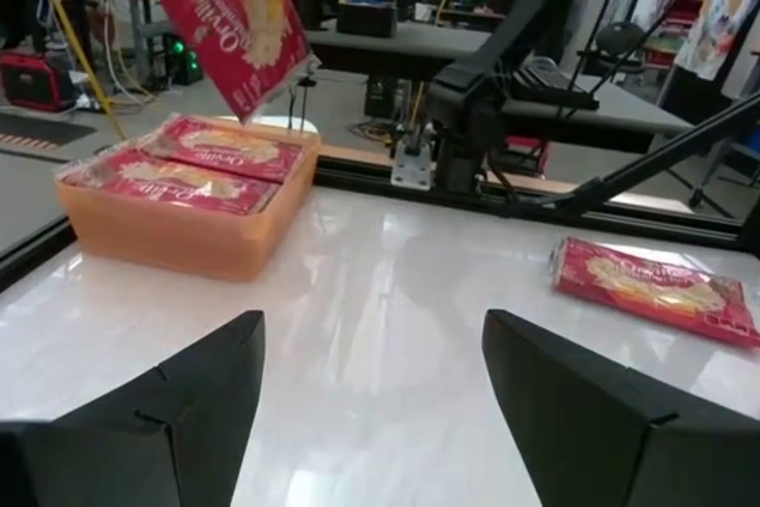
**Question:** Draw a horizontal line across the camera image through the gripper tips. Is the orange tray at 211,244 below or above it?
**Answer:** above

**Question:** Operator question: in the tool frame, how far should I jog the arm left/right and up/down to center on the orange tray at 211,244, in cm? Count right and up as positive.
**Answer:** (-11.0, -6.2)

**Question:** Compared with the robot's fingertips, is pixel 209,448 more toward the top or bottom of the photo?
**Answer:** bottom

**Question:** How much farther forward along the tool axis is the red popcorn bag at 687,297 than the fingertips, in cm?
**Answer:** 27.8

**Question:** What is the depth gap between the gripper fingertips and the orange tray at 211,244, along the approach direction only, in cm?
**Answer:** 25.8

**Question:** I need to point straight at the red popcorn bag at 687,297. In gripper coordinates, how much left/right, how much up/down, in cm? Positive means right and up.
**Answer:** (31.1, -11.9)

